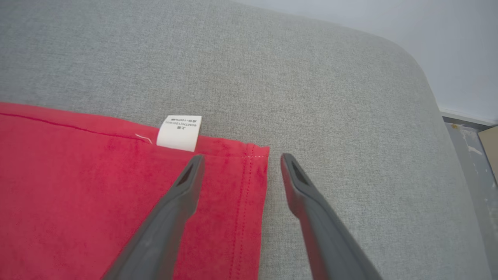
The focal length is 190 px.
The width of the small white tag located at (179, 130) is 29 mm.
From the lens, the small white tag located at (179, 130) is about 140 mm away.
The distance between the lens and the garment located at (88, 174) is 130 mm.
